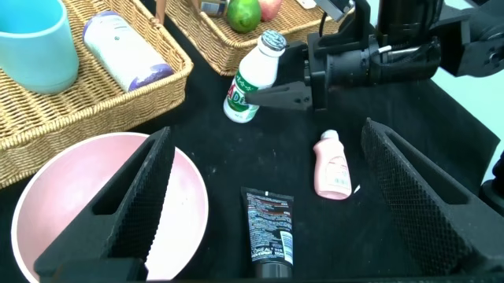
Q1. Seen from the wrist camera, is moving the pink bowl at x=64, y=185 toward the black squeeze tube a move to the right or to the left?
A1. right

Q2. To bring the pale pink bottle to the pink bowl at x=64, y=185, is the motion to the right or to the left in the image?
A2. left

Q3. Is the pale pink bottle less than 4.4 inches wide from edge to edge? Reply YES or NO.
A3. YES.

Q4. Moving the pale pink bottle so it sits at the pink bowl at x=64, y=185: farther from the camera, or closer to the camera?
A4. closer

